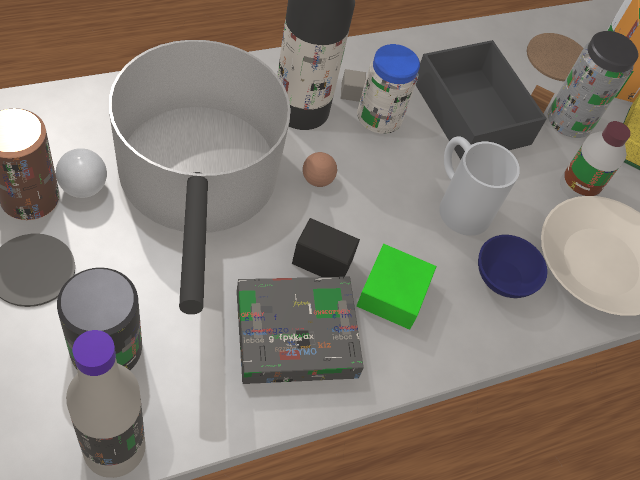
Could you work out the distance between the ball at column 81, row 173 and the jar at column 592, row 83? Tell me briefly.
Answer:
Roughly 638 millimeters.
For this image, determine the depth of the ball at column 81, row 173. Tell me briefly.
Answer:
About 891 millimeters from the camera.
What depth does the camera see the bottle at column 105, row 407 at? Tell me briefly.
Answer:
Roughly 639 millimeters from the viewpoint.
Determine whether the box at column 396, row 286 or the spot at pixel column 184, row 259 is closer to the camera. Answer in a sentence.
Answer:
The spot at pixel column 184, row 259 is closest.
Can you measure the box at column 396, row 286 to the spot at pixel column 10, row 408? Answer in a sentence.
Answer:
They're about 421 millimeters apart.
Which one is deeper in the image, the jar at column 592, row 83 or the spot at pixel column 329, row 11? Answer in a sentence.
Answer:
The more distant is the jar at column 592, row 83.
